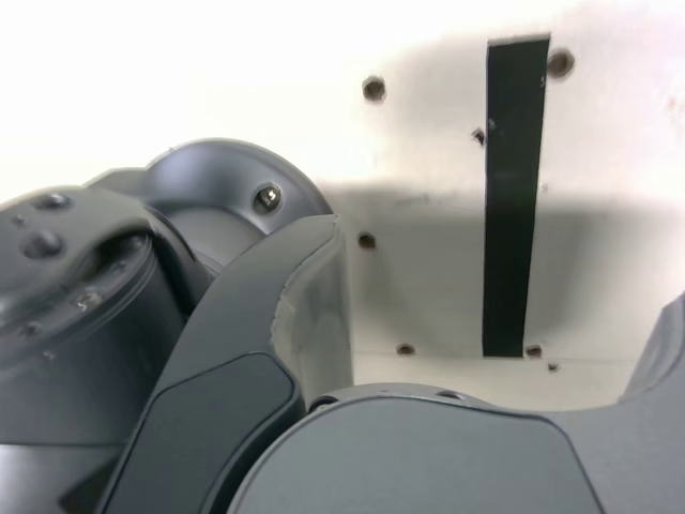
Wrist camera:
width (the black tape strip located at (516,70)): 2 cm
